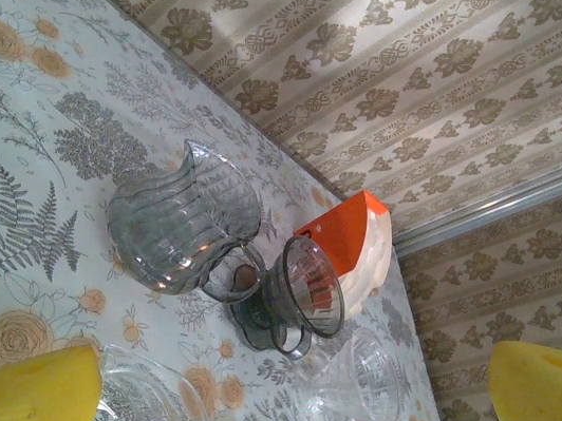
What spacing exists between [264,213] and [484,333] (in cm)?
57.5

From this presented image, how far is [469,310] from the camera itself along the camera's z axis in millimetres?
865

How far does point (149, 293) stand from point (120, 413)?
0.09m

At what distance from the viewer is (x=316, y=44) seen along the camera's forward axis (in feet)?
1.88

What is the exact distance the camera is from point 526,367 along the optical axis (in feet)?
0.26

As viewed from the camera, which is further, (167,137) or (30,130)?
(167,137)

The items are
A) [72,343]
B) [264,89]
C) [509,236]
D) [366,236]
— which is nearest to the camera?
[72,343]

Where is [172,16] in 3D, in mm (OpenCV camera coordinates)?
(-138, -247, 523)

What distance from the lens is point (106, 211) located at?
0.34m

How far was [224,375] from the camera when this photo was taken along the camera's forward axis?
1.222ft

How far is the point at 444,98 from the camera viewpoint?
26.40 inches

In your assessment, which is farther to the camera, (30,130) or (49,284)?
(30,130)

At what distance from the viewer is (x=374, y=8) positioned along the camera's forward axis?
538 mm

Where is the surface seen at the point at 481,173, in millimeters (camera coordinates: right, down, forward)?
(412, -76, 839)

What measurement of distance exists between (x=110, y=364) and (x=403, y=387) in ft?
1.79

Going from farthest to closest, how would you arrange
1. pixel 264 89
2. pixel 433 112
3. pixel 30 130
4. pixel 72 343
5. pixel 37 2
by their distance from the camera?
pixel 433 112, pixel 264 89, pixel 37 2, pixel 30 130, pixel 72 343

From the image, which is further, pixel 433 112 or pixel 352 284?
pixel 433 112

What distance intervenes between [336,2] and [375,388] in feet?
1.56

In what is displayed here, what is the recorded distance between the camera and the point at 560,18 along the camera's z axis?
1.867ft

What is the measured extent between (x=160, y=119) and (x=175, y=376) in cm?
26.6

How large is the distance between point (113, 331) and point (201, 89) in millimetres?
352

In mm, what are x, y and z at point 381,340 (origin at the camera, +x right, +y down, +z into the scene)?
(171, 220, 692)

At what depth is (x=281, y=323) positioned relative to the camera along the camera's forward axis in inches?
15.49
